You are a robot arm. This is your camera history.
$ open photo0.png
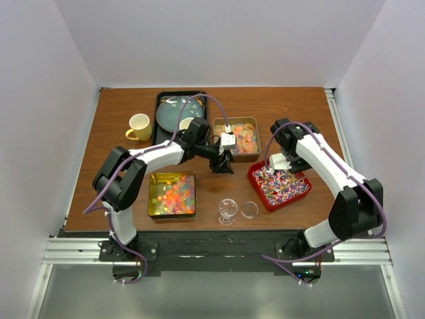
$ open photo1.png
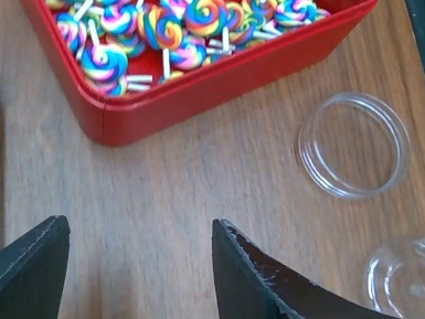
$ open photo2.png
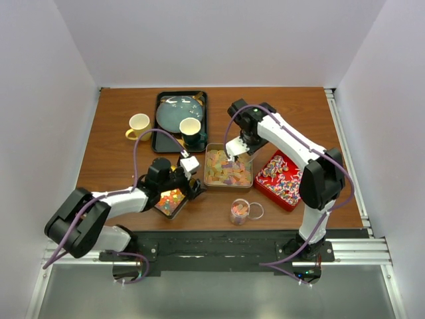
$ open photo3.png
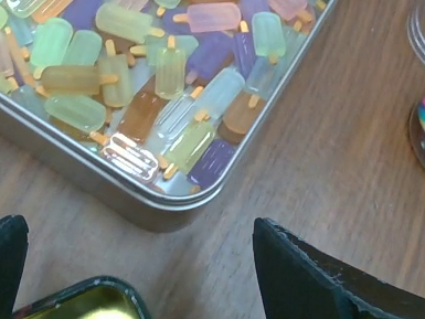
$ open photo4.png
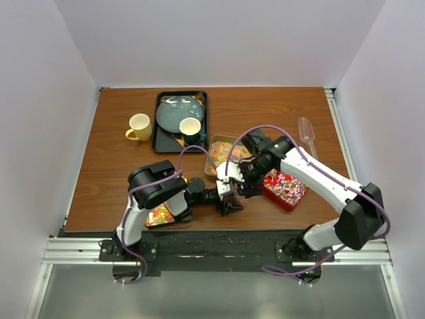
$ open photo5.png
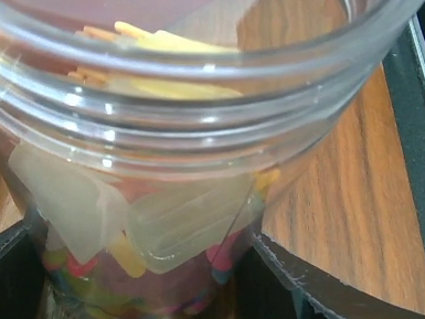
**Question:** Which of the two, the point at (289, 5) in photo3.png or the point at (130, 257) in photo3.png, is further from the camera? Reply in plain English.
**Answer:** The point at (289, 5) in photo3.png, it's more distant.

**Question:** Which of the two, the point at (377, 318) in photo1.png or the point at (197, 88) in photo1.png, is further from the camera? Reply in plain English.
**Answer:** The point at (197, 88) in photo1.png sits farther back.

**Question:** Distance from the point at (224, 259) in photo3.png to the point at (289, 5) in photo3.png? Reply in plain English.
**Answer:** Around 14.0 cm, point to point.

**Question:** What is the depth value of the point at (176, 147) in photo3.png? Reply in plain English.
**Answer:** Roughly 20.5 cm.

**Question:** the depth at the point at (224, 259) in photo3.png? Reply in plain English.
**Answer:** The point at (224, 259) in photo3.png sits about 20.0 cm away.

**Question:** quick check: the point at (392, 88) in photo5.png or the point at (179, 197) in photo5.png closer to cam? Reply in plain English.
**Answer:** The point at (179, 197) in photo5.png.

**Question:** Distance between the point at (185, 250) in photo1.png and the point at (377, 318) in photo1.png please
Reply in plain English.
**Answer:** Around 17.1 cm, point to point.

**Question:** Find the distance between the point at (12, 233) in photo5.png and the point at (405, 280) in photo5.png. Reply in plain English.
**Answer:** Straight line: 13.7 cm.

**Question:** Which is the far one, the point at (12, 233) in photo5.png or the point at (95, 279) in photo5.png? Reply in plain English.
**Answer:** The point at (12, 233) in photo5.png, by depth.

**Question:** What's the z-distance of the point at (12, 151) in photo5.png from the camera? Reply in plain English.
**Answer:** That's 6.5 cm.

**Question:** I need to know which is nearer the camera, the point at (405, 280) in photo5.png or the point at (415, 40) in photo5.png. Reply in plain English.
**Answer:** The point at (405, 280) in photo5.png, I think.

